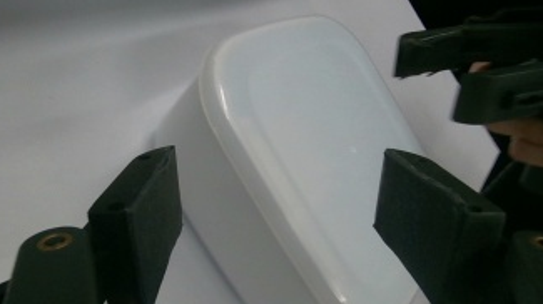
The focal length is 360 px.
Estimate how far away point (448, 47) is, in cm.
20.9
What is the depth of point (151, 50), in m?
0.186
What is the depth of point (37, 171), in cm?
13.5
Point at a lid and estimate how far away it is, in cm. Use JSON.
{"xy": [306, 119], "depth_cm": 13.9}
